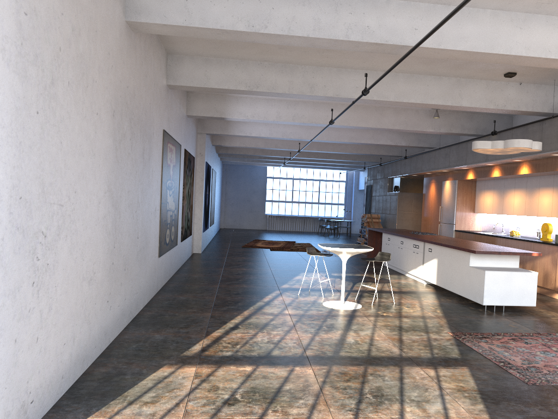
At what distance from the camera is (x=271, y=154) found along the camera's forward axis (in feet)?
65.0

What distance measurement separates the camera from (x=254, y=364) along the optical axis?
15.4 feet

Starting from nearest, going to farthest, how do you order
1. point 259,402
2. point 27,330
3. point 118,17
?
1. point 27,330
2. point 259,402
3. point 118,17

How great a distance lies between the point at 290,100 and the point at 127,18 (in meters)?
6.27

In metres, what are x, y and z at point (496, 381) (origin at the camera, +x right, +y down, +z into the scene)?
(1.86, 1.52, 4.56)

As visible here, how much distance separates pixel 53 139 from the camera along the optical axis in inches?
133

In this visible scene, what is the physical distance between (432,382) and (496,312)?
12.2ft

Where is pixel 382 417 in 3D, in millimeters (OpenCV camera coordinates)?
(634, 1494, 3665)

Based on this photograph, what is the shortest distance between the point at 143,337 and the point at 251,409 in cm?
224

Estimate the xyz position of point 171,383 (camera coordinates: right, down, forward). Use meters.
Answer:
(-1.10, 1.40, 4.14)

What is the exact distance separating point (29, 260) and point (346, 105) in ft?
30.3

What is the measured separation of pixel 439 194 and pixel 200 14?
36.0 ft

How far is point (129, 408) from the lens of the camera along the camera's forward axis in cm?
360

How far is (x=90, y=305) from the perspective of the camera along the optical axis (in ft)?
14.4

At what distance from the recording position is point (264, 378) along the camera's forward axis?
4.35 metres

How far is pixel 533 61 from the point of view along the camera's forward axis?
19.5 ft

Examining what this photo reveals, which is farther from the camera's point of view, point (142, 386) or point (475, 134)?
point (475, 134)

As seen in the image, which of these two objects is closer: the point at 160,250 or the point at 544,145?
the point at 160,250

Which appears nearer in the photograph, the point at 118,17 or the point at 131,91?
the point at 118,17

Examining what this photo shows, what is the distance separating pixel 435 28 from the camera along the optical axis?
15.3 ft

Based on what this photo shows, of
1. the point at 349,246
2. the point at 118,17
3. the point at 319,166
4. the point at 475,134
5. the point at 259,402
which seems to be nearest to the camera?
the point at 259,402

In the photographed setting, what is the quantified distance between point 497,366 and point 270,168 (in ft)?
75.6

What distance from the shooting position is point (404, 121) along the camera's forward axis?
455 inches
